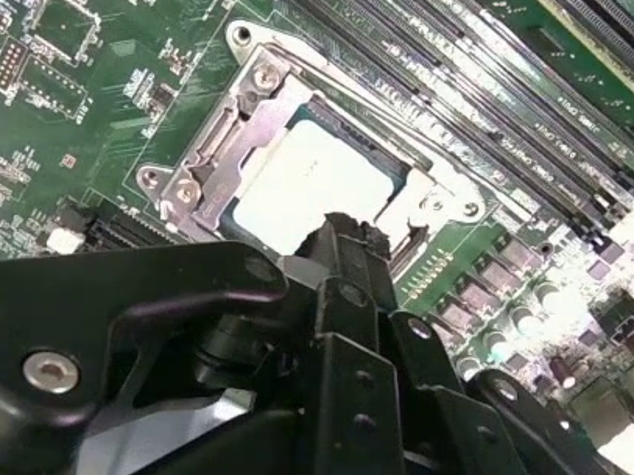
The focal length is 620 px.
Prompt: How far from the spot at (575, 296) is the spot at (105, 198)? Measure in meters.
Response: 0.173 meters

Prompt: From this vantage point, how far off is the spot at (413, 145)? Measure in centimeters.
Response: 20.4 centimeters

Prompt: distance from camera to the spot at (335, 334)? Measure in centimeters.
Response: 9.8 centimeters

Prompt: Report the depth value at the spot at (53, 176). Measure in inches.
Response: 8.3 inches

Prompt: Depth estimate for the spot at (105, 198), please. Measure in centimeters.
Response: 21.3 centimeters

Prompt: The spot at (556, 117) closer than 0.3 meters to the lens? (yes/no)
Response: yes

